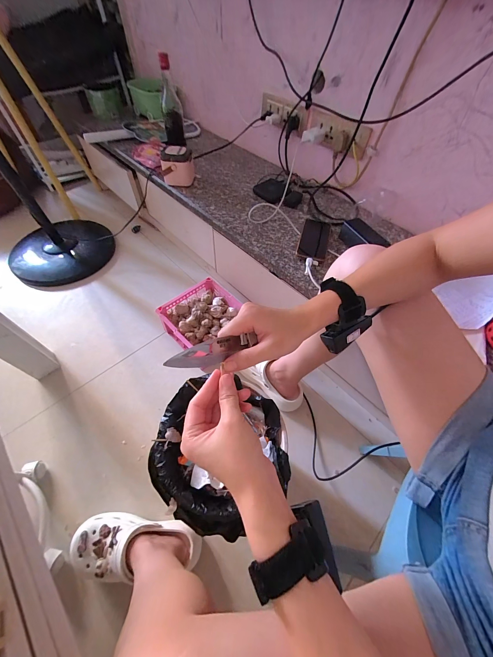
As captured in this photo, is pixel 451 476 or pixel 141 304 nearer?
pixel 451 476

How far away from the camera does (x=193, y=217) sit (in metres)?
0.838

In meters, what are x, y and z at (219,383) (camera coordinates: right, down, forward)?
(-0.029, 0.058, 0.261)

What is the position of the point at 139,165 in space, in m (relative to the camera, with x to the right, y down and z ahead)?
(-0.393, -0.602, 0.918)

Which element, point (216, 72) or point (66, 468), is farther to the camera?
point (216, 72)

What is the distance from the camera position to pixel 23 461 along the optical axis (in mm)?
640

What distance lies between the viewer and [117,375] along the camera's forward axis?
0.771m

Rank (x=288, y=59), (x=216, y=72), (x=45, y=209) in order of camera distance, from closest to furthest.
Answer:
(x=288, y=59) → (x=216, y=72) → (x=45, y=209)

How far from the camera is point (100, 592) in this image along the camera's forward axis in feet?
1.729

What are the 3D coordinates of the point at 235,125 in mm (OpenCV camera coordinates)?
(-49, -862, 1059)

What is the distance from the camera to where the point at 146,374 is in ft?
2.511

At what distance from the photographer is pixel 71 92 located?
1.196m

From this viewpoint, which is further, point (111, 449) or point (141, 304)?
point (141, 304)

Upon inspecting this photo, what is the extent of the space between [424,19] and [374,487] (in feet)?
3.563

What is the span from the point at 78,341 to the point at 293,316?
0.831m

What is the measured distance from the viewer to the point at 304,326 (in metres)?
0.290

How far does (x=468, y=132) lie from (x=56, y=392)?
1248 millimetres

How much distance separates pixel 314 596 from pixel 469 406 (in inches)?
11.76

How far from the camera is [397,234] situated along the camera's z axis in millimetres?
734

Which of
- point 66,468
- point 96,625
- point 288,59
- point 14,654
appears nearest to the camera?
point 14,654

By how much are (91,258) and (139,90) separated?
765 millimetres

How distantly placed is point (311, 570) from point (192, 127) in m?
1.497

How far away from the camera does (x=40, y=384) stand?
75.5 centimetres
